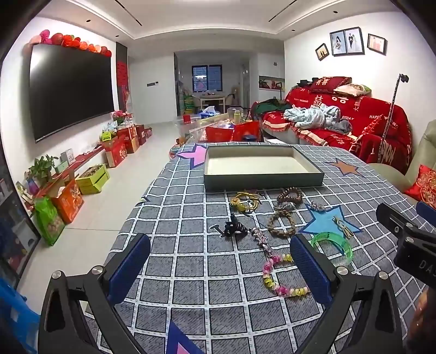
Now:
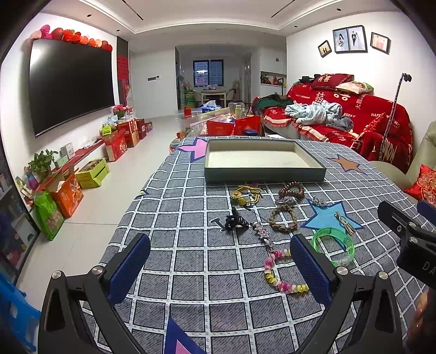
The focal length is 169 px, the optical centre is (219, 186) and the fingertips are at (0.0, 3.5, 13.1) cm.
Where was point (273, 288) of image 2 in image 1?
[272, 292]
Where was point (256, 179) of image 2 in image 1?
[254, 185]
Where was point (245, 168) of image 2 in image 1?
[244, 175]
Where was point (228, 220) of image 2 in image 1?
[227, 226]
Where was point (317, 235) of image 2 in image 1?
[315, 240]
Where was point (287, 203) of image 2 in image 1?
[285, 208]
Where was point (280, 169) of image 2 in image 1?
[278, 175]
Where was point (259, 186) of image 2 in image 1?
[257, 192]
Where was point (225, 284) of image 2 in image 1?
[225, 289]
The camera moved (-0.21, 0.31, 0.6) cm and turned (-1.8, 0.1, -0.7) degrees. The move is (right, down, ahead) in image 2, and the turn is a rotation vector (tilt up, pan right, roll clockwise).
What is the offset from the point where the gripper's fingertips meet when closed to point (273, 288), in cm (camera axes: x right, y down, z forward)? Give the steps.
Same point in image 1: (272, 292)
Lens distortion: too large to triangulate
Depth by eye ≈ 16.2 cm
Right of the camera ≈ 6.2 cm
Down from the camera ≈ 11.8 cm
From the fingertips = (right, down, depth) - fingertips = (6.2, 11.8, 16.2) - (0.0, 3.5, 13.1) = (6.2, 8.3, 3.1) cm
Between the fingers? no
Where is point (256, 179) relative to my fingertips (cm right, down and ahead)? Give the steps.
Same point in image 1: (254, 185)
Lens distortion: small
Without the rotation = (254, 185) rotated by (1.8, -0.1, 0.7) degrees = (254, 180)
Parallax in x = 254 - 256 = -2 px, too small to triangulate
Depth by eye ≈ 35.4 cm
Right of the camera = (x - centre x) × depth / focal length = (256 - 219) × 35.4 / 169 = 7.8 cm
Down from the camera = (y - centre y) × depth / focal length = (179 - 186) × 35.4 / 169 = -1.5 cm
From the fingertips = (right, down, depth) - fingertips = (7.8, -1.5, 35.4) - (0.0, 3.5, 13.1) = (7.8, -5.0, 22.3) cm
Between the fingers? no
